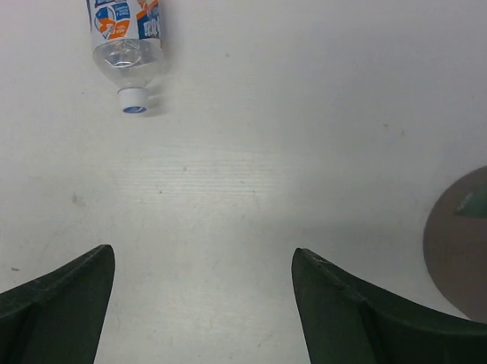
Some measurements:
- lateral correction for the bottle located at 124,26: left
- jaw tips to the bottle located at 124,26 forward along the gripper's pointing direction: 0.268 meters
